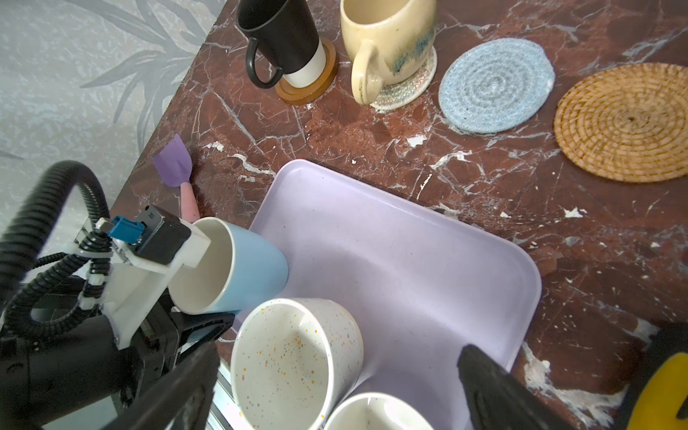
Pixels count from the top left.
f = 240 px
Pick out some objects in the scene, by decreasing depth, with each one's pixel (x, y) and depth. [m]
1. purple spatula: [173, 163]; 0.449 m
2. wooden coaster: [291, 95]; 0.373 m
3. speckled round coaster: [393, 96]; 0.305 m
4. black mug: [285, 32]; 0.290 m
5. speckled round coaster: [496, 85]; 0.259 m
6. white speckled cup: [293, 361]; 0.254 m
7. lavender tray: [420, 284]; 0.241 m
8. beige ceramic mug: [386, 42]; 0.239 m

